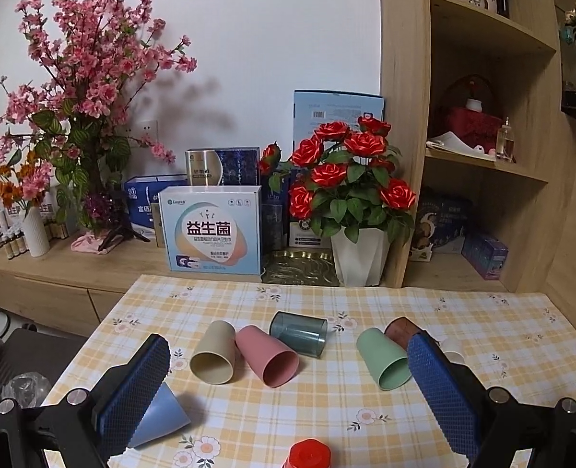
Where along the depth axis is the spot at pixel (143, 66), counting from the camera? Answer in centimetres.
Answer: 73.8 cm
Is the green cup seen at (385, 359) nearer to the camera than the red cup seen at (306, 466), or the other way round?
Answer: the red cup
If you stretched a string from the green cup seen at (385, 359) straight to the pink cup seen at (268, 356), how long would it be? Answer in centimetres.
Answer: 18.2 cm
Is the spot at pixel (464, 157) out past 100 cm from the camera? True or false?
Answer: false
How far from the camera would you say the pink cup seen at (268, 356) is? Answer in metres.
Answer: 0.418 m
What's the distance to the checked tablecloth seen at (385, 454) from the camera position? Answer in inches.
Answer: 12.3 in
